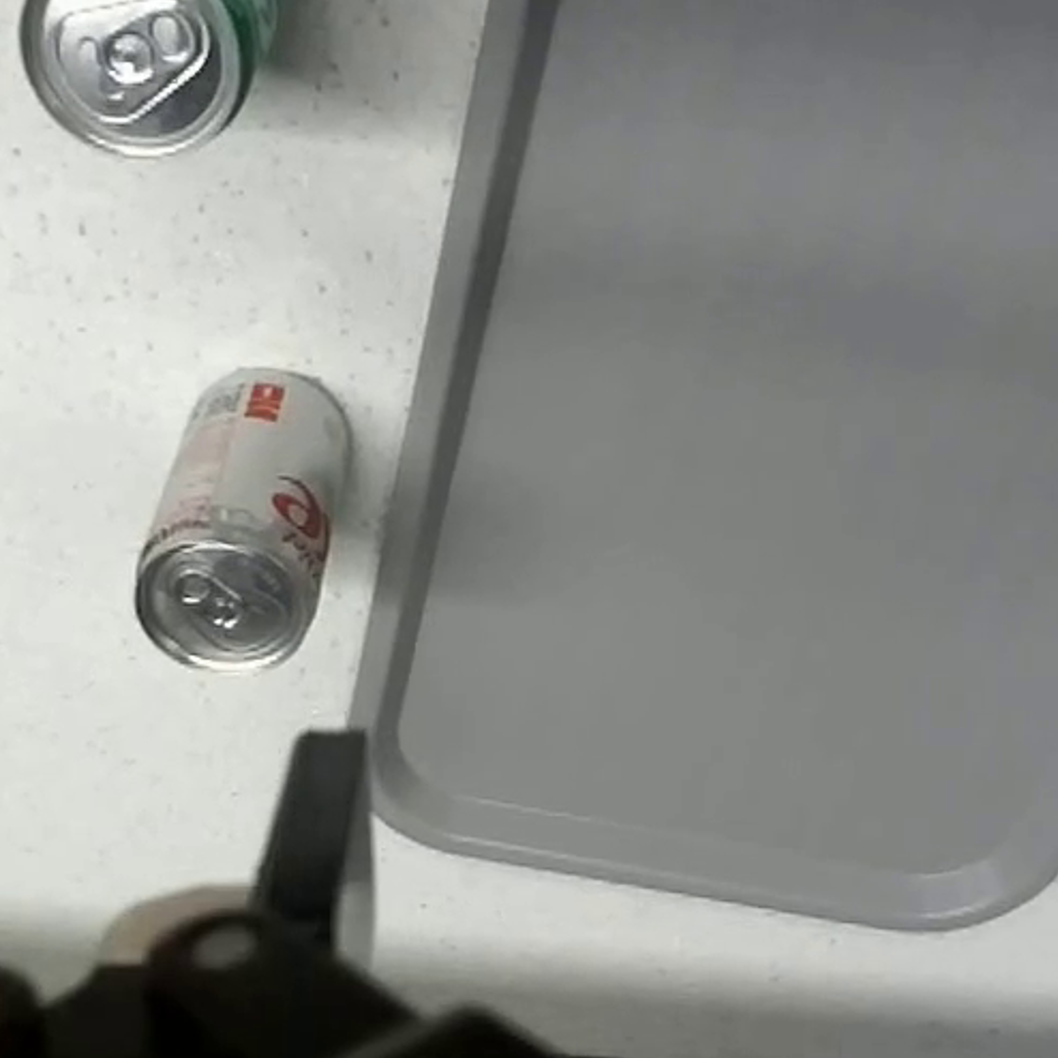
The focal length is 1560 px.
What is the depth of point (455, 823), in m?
0.662
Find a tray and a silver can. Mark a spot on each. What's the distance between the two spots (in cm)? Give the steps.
Tray: pixel (932, 348), depth ~ 52.8 cm
Silver can: pixel (251, 500), depth ~ 48.0 cm
Difference across the image ~ 22.9 cm
Depth difference = 52.8 - 48.0 = 4.8 cm
Straight-line distance = sqrt(difference across the image**2 + depth difference**2) = sqrt(22.9**2 + 4.8**2) = 23.4 cm
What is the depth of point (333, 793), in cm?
14.4
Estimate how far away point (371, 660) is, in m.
0.606
